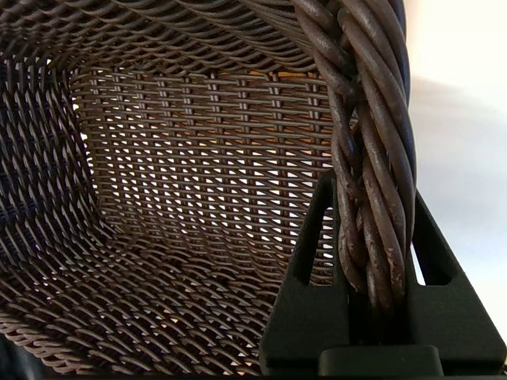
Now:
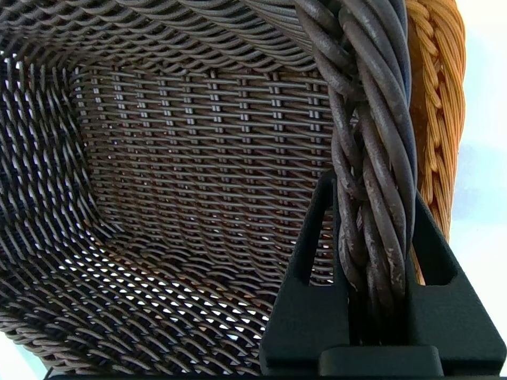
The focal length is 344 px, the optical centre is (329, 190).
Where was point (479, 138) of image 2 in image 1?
[438, 45]
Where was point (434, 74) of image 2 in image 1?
out of view
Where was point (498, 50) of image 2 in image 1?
out of view
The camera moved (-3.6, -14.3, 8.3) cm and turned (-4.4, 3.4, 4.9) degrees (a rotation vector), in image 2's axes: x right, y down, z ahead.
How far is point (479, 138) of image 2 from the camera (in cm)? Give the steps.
Same point in image 1: (438, 45)
Lens distortion: small
Without the rotation = (438, 45) rotated by (4.4, -3.4, -4.9) degrees = (405, 7)
Parallax in y = 7 - 138 = -131 px
Pixels from centre = 7 - 190 = -183 px
Depth = (focal length × move down - pixels from centre × move ahead) / parallax = (344 × (-14.3) - (-183) × 8.3) / (-131) = (-4919.2 - (-1518.9)) / (-131) = -3400.3 / (-131) = 26.0 cm
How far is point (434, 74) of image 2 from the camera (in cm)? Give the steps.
Same point in image 1: out of view, so can't triangulate
Estimated depth ≈ 13.7 cm
